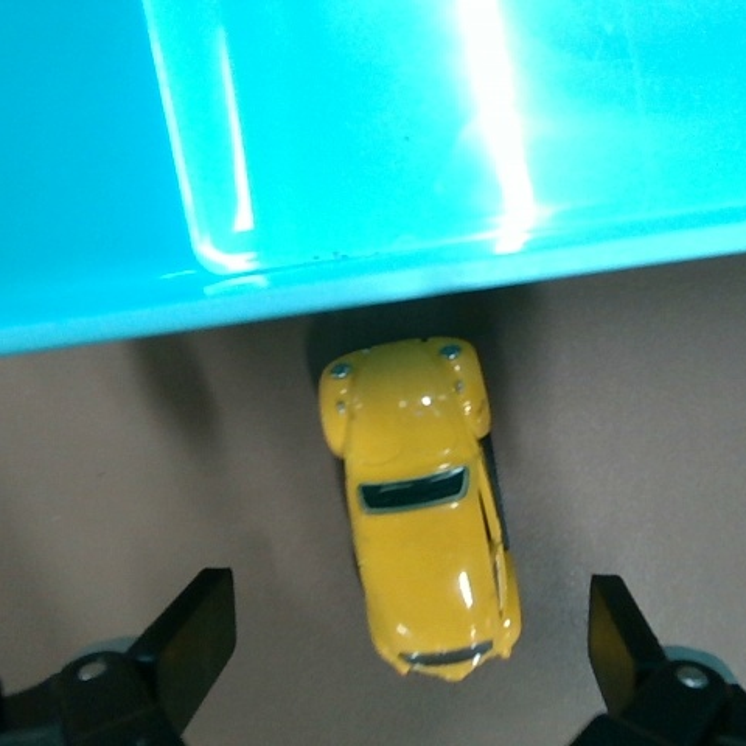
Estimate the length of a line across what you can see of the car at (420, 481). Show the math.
Real size ≈ 9.8 cm
Edge pixels: (389, 342), (465, 675)
Size in pixels = √((465 − 389)² + (675 − 342)²) = 342 px
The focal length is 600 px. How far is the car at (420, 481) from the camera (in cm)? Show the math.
Depth = focal length × real size / size in pixels = 600 × 9.8 / 342 = 17.2 cm
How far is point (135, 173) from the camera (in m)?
0.144
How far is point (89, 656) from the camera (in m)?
0.110
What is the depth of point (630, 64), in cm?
17.2
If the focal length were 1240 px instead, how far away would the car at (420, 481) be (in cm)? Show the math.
Depth = focal length × real size / size in pixels = 1240 × 9.8 / 342 = 35.5 cm
